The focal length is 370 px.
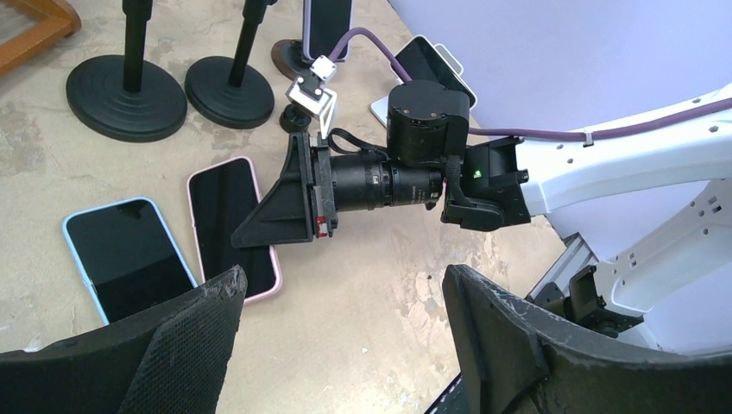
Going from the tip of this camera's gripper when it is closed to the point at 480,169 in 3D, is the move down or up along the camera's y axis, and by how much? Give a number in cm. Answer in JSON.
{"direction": "up", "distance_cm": 6.3}

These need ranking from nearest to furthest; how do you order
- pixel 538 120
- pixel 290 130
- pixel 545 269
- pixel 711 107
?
pixel 711 107 → pixel 290 130 → pixel 545 269 → pixel 538 120

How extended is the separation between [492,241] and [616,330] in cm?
22.2

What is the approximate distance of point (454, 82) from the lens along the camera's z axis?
1.939ft

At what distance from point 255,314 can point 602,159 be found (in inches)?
13.64

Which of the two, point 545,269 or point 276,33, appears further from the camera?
point 545,269

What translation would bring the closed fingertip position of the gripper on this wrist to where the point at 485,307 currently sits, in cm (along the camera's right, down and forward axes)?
(4.2, 0.5, -3.6)

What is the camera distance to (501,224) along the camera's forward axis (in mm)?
340

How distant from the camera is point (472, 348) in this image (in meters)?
0.124

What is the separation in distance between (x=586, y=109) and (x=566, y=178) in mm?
487

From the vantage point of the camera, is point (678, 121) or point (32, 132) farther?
point (32, 132)

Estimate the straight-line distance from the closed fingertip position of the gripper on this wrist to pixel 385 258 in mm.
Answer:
352

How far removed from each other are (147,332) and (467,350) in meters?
0.098

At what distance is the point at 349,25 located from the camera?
1.777 ft

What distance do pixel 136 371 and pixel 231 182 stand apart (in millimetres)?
327

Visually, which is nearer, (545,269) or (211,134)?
(211,134)

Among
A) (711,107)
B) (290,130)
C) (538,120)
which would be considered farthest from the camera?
(538,120)

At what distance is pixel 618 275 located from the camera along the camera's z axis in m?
0.440

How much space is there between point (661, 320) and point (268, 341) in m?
0.770

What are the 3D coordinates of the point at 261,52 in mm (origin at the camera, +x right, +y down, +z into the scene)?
(-166, -240, 560)

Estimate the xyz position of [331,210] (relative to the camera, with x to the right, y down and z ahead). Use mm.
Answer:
(-36, -1, 331)

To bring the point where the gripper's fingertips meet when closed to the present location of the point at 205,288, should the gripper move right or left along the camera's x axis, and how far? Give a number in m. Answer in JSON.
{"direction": "left", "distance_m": 0.044}

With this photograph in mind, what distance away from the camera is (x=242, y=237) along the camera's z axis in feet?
1.125

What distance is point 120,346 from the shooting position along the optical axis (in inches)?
2.89

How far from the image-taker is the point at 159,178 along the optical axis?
38.9 centimetres

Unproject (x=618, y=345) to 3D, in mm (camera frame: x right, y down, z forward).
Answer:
(50, 27, 74)

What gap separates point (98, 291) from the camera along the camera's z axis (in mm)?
306
